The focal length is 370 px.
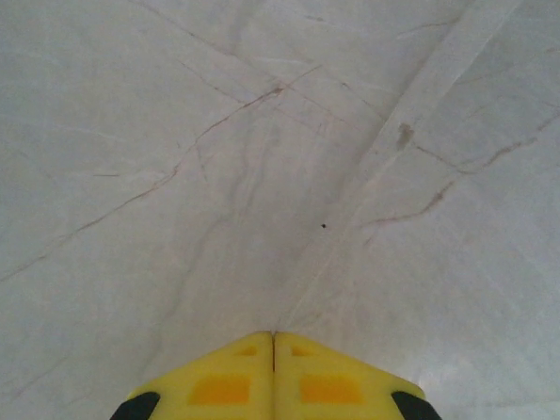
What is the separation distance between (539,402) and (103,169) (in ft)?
0.450

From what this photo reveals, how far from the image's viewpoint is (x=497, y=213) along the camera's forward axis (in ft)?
0.344

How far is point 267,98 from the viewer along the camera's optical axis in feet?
0.338

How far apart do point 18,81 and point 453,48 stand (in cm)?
12.2

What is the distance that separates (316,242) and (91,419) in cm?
7.7

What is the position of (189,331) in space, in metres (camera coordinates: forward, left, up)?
(0.099, 0.025, -0.033)

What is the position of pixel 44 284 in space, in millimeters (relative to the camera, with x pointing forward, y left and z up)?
(98, 64, -20)

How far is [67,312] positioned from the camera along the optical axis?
0.320ft

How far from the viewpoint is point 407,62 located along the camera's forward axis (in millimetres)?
106

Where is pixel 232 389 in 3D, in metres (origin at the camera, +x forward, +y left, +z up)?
(0.072, 0.009, -0.035)

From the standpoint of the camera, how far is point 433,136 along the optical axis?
10.5 centimetres

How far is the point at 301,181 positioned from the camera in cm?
10.3

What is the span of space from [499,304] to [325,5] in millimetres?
98

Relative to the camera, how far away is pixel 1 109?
99 millimetres

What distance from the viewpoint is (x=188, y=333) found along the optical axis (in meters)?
0.099

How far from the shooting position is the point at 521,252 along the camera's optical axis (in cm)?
10.5

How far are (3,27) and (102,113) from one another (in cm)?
3.6

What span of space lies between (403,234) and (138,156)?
7.6 centimetres
